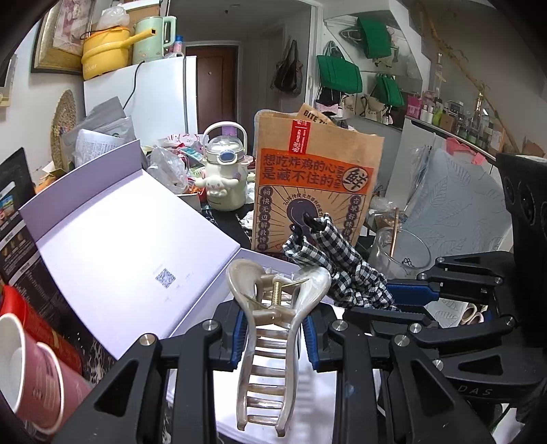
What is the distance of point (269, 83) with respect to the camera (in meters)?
2.185

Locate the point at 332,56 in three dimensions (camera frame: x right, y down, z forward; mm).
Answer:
(513, -1492, 1277)

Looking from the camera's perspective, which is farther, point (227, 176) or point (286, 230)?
point (227, 176)

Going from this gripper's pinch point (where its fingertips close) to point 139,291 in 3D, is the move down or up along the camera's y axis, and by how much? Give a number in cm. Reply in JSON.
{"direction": "down", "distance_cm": 3.2}

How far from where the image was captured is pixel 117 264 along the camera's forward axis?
194 mm

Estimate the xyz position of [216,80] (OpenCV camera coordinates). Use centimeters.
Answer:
(-96.6, -260.3, 283.2)

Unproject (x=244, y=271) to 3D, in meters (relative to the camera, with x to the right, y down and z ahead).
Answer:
(-0.014, 0.020, 0.104)

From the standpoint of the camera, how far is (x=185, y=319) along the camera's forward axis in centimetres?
20.5

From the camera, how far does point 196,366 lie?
55 millimetres

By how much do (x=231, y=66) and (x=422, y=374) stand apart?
13.335 feet

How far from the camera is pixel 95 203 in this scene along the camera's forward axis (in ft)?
0.716

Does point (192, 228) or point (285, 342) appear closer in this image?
point (285, 342)

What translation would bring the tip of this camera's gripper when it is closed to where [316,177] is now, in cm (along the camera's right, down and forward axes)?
(5.1, -9.8, 10.6)

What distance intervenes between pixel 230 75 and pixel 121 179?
12.313ft

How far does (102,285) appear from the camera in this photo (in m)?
0.171

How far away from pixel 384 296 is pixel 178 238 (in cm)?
24.3

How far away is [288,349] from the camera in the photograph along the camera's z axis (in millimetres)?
78

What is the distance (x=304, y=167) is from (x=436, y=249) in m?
0.697

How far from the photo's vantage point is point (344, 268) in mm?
116

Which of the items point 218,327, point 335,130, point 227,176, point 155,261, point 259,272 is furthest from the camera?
point 227,176

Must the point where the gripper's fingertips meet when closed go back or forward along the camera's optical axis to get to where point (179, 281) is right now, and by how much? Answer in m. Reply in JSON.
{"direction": "forward", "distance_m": 0.093}

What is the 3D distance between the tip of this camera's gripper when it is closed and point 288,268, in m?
0.157

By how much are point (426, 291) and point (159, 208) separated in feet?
1.043

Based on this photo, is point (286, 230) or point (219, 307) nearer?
point (219, 307)

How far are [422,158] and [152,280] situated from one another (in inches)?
64.69

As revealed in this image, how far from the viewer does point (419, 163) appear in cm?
118.6

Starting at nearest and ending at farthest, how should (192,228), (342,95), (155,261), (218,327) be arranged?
(218,327), (155,261), (192,228), (342,95)
